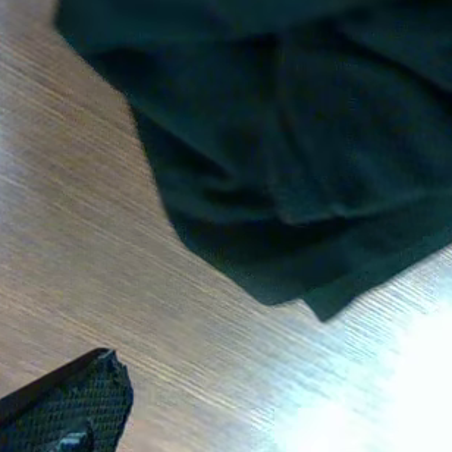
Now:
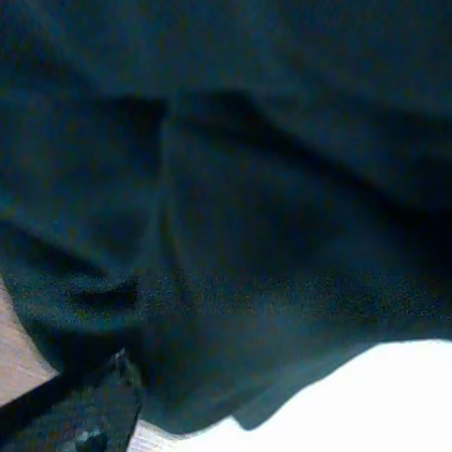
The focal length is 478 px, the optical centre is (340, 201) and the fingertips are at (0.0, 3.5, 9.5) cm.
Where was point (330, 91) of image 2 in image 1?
out of view
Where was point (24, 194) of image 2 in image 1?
[177, 110]
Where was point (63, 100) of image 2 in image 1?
[208, 42]
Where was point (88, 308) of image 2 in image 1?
[214, 204]
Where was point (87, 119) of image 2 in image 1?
[221, 56]
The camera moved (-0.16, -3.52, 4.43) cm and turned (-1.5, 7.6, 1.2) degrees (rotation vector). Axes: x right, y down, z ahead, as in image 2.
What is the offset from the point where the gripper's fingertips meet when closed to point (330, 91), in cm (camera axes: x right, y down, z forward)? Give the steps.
Same point in image 1: out of view, so can't triangulate
Estimated depth: about 8.5 cm
Right of the camera = (x - centre x) * depth / focal length = (330 - 340) * 8.5 / 478 = -0.2 cm
Down from the camera = (y - centre y) * depth / focal length = (91 - 201) * 8.5 / 478 = -2.0 cm
Offset = (right, down, depth) - fingertips = (-0.2, -2.0, 8.5) - (0.0, 3.5, 9.5) = (-0.2, -5.5, -1.0) cm
Between the fingers? no
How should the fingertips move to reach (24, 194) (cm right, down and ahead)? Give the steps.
Same point in image 1: (177, 110)
Lens distortion: small
Without the rotation = (177, 110) rotated by (1.5, -7.6, -1.2) degrees = (99, 96)
Disparity in y = 96 - 194 = -98 px
Pixels from centre = 96 - 201 = -105 px
Depth = (focal length * move down - pixels from centre * move ahead) / disparity = (478 * (-3.52) - (-105) * 4.43) / (-98) = (-1682.56 - (-465.15)) / (-98) = -1217.41 / (-98) = 12.4 cm
Right of the camera = (x - centre x) * depth / focal length = (24 - 340) * 12.4 / 478 = -8.2 cm
Down from the camera = (y - centre y) * depth / focal length = (194 - 201) * 12.4 / 478 = -0.2 cm
Offset = (right, down, depth) - fingertips = (-8.2, -0.2, 12.4) - (0.0, 3.5, 9.5) = (-8.2, -3.7, 2.9) cm
Between the fingers? no
